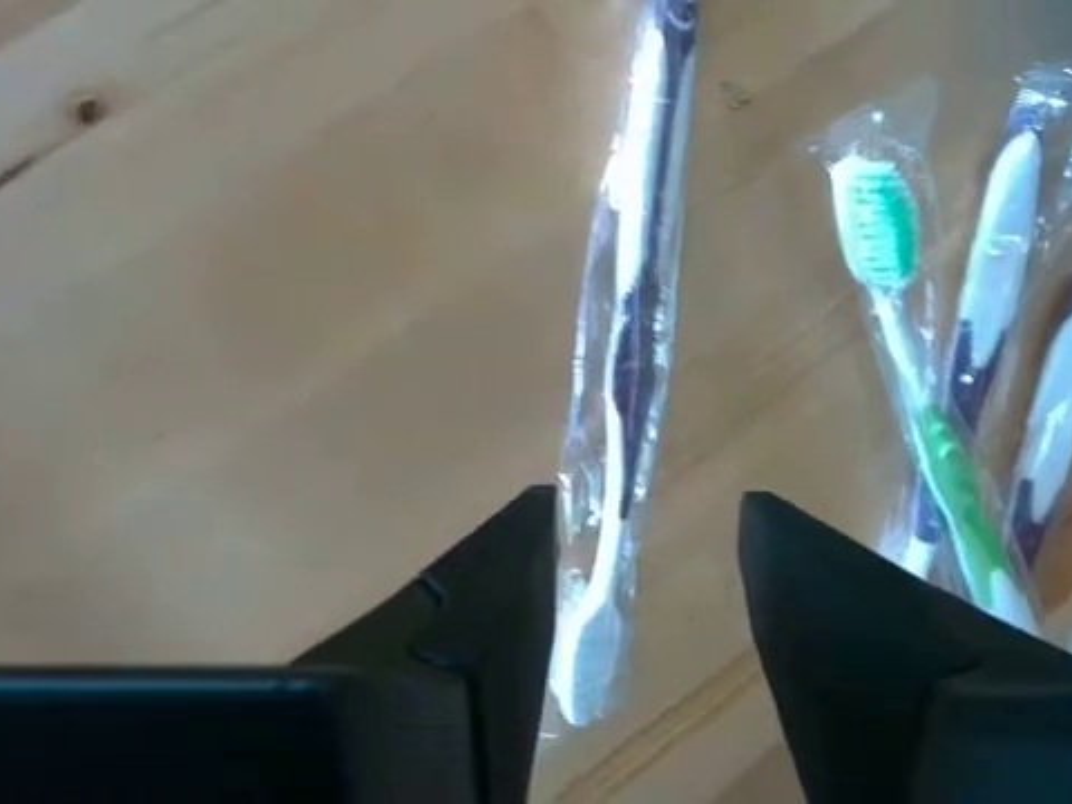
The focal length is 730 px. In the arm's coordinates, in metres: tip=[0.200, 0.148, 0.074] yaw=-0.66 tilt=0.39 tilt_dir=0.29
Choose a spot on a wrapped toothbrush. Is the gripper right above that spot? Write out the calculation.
Wrapped toothbrush: at (621, 356)
Where the gripper would land: (563, 478)
Error right in the image ≈ 0.014 m
Error up in the image ≈ 0.030 m
Image right, in the arm's axes = (cos(yaw), sin(yaw)) = (cos(-0.66), sin(-0.66)) = (0.790, -0.613)
Image up, in the arm's axes = (-sin(yaw), cos(yaw)) = (0.613, 0.790)
Move = error right · image right + error up · image up = 0.014 · (0.790, -0.613) + 0.030 · (0.613, 0.790) = (0.029, 0.015) m
Goal = tip + move = (0.200, 0.148) + (0.029, 0.015) = (0.229, 0.163) m
Length of the move = √(0.029² + 0.015²) = 0.033 m
Lined up (within 0.02 m)? 0.033 ≥ 0.02, so no
